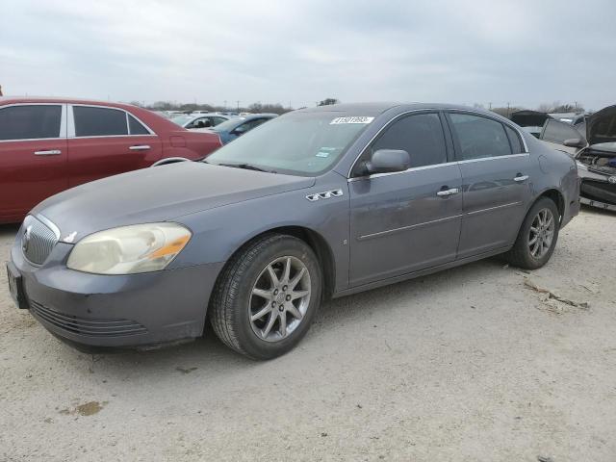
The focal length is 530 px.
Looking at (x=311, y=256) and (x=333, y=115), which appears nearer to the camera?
(x=311, y=256)

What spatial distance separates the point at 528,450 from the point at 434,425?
15.9 inches

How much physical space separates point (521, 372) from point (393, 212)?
122 cm

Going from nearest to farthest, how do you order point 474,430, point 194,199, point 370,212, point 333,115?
point 474,430
point 194,199
point 370,212
point 333,115

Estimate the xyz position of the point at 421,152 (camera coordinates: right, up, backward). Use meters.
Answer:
(0.81, 0.56, -3.80)

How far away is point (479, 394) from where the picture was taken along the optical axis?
2.70 m

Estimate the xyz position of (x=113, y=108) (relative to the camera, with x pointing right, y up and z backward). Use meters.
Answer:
(-2.23, 1.41, -6.08)

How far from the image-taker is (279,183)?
3111mm

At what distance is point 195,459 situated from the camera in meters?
2.18

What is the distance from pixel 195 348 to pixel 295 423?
37.3 inches

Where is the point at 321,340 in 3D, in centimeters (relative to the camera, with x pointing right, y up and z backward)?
(9, -68, -329)

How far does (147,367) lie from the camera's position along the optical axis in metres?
2.93

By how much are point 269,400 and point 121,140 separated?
4.33 metres

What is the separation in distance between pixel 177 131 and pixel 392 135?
11.8 feet

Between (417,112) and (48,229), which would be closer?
(48,229)

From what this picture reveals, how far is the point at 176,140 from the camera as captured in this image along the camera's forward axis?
21.0 feet

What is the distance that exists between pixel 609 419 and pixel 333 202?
5.88 feet

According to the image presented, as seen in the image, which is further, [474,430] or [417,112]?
[417,112]

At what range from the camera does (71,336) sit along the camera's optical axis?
8.43 ft

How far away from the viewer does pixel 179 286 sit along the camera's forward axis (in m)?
2.61

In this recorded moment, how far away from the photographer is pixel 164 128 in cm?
638

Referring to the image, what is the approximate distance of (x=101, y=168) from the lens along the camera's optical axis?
19.0 feet

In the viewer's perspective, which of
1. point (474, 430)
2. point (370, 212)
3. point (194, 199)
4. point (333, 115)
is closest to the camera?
point (474, 430)
